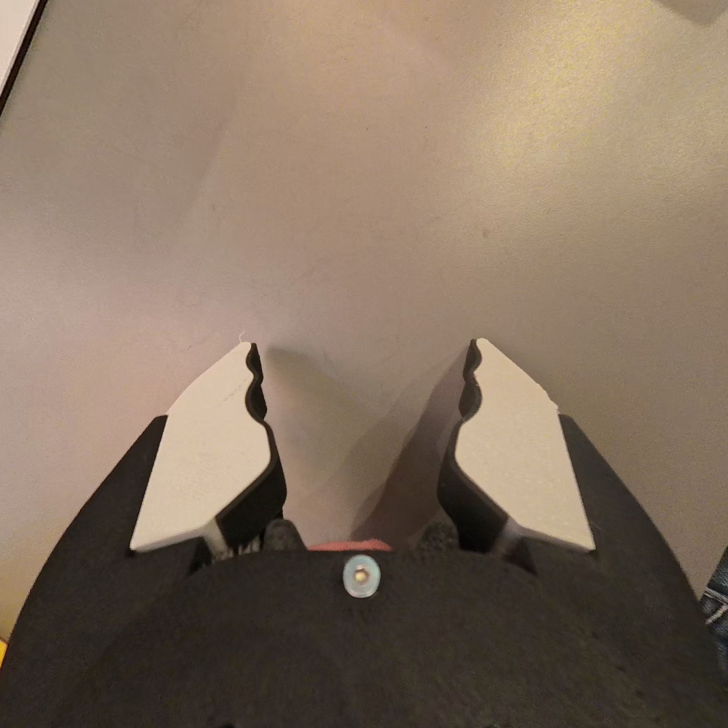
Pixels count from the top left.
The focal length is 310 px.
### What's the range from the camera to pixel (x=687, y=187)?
Approximately 13.5 centimetres

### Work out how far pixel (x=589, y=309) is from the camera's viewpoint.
Approximately 13.7 centimetres

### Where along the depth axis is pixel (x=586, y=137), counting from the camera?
Approximately 13.9 centimetres

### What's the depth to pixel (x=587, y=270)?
Approximately 13.8 centimetres

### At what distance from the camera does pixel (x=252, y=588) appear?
Approximately 4.7 centimetres

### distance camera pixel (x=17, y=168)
Approximately 16.2 centimetres

